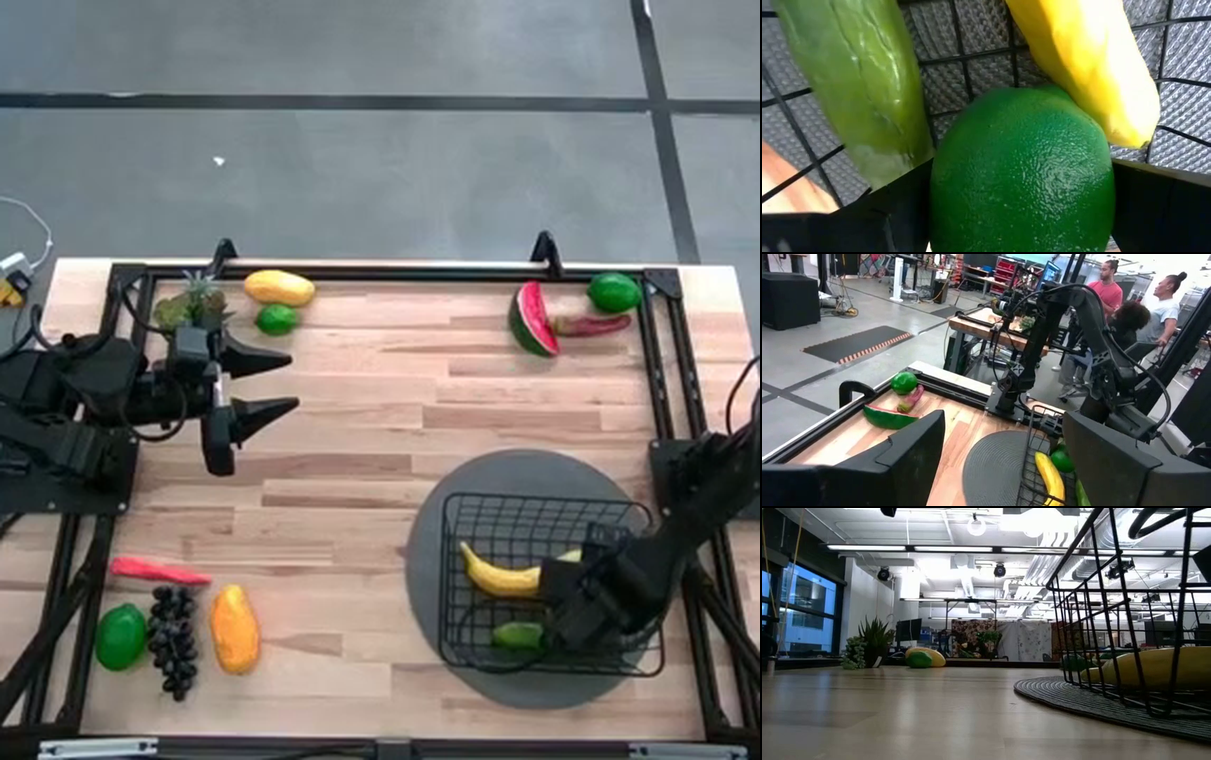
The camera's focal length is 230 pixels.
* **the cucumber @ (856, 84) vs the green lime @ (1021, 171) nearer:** The green lime.
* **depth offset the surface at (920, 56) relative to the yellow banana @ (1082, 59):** 3.5 cm.
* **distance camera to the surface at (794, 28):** 8.2 cm.
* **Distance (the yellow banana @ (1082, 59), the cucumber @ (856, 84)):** 8.9 cm.
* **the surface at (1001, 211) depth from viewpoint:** 6.6 cm.
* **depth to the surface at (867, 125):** 9.9 cm.
